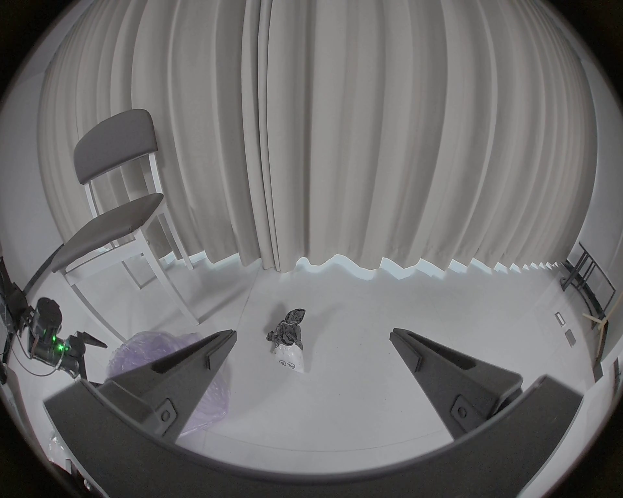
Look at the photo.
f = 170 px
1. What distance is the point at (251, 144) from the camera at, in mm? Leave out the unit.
472
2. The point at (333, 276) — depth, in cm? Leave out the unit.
77.3
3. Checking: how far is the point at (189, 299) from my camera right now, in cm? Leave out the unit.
63.0
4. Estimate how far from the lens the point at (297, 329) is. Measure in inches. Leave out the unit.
16.3
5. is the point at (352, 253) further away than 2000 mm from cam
no
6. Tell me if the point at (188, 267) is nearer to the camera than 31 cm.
no
